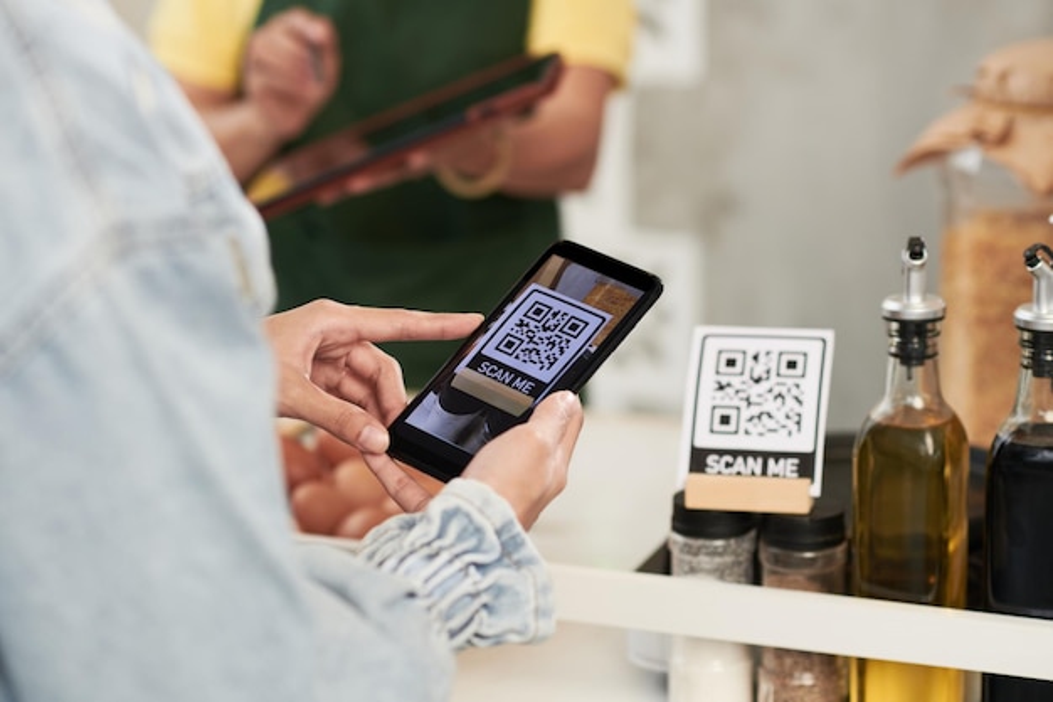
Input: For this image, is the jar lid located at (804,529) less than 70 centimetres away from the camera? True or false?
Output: False
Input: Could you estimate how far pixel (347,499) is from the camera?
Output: 164 centimetres
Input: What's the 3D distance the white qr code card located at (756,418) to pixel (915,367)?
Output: 11 centimetres
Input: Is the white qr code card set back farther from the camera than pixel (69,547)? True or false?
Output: True
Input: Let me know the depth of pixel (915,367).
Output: 124 centimetres
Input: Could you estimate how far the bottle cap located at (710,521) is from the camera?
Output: 130 centimetres
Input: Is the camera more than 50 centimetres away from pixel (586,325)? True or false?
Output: True
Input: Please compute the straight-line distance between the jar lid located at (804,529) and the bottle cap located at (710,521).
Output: 6 centimetres
